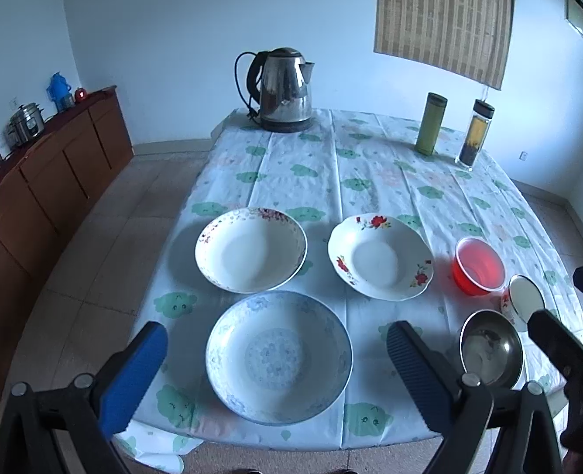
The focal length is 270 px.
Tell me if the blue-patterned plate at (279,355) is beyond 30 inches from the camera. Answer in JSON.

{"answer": false}

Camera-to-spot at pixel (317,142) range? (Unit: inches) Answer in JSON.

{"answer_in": 27.5}

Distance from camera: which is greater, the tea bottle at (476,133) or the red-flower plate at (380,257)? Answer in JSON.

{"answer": "tea bottle"}

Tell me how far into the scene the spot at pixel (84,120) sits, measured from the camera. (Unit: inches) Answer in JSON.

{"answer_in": 57.1}

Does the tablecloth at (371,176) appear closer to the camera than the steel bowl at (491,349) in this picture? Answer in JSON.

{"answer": false}

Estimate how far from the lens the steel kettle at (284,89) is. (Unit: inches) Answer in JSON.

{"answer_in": 26.3}

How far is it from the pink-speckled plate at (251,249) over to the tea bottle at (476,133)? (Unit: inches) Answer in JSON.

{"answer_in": 27.3}

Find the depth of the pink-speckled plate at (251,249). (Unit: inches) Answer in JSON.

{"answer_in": 17.2}

